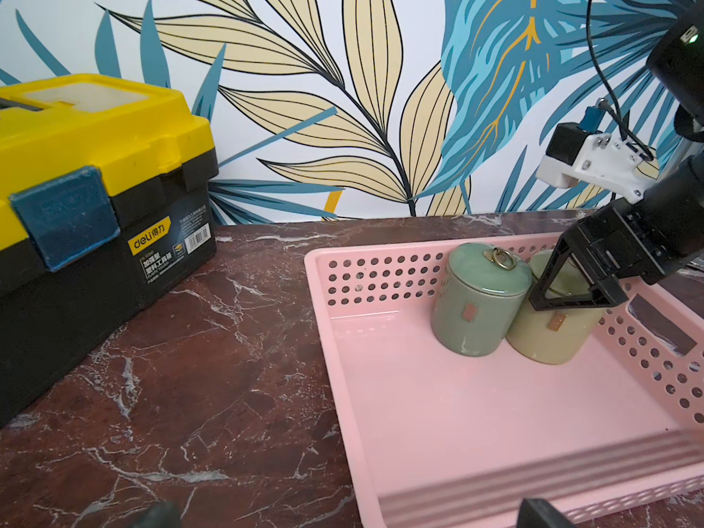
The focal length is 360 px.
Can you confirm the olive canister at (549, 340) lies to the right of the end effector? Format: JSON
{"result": true}
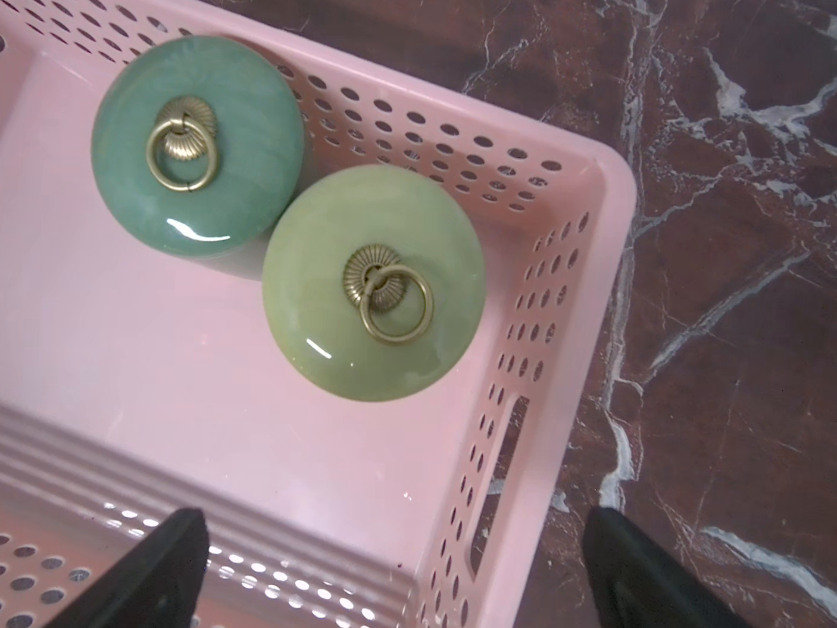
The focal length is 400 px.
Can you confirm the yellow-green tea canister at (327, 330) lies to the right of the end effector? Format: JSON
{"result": false}
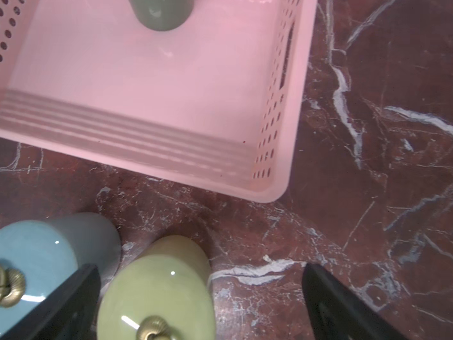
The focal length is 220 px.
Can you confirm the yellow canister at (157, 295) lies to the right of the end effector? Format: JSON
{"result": false}
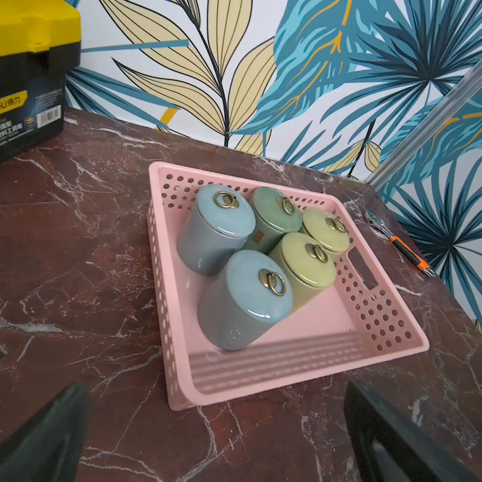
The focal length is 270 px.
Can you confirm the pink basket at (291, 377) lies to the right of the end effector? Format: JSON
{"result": true}
